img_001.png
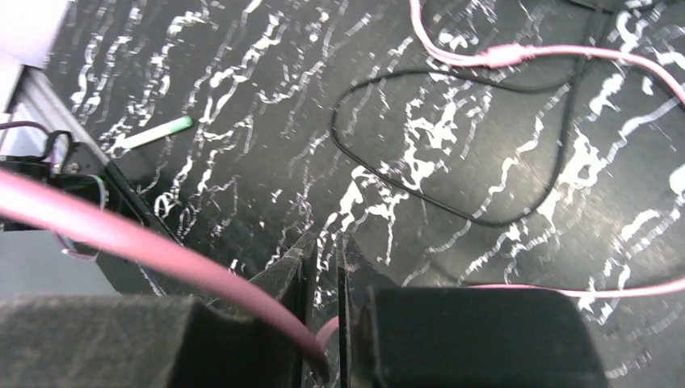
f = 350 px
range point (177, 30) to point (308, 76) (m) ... 0.212
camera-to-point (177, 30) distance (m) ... 0.437
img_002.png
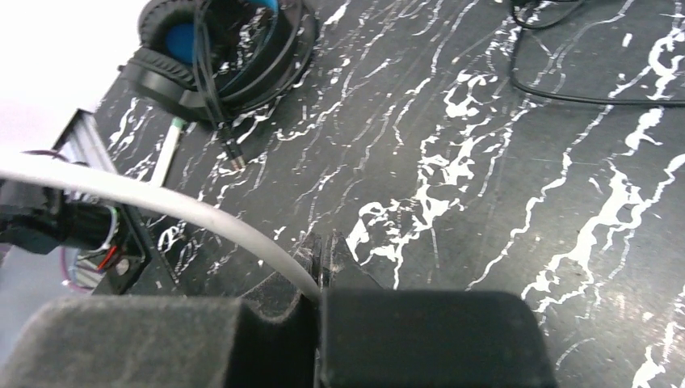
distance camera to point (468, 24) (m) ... 0.302
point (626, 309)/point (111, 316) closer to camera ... point (111, 316)
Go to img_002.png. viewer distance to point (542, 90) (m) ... 0.244
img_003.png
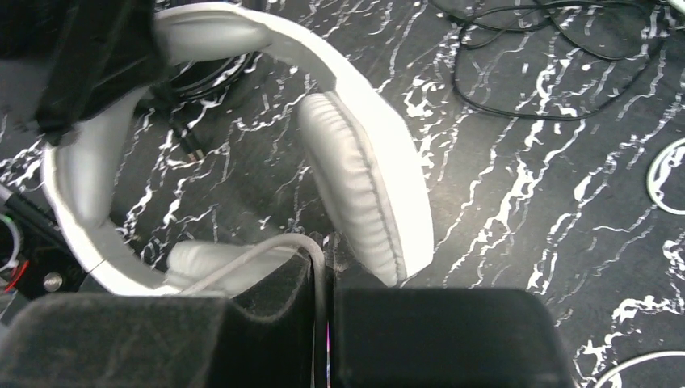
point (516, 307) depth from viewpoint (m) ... 0.033
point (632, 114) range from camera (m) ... 0.344
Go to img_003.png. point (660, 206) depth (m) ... 0.337
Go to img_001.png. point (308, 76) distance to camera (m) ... 0.352
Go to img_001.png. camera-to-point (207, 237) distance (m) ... 0.404
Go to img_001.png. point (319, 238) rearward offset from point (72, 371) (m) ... 0.312
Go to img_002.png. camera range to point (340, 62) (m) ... 0.364
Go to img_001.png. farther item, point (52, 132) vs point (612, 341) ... point (52, 132)
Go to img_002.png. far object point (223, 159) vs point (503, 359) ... point (223, 159)
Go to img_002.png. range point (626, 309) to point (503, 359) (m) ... 0.232
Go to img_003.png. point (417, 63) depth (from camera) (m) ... 0.362
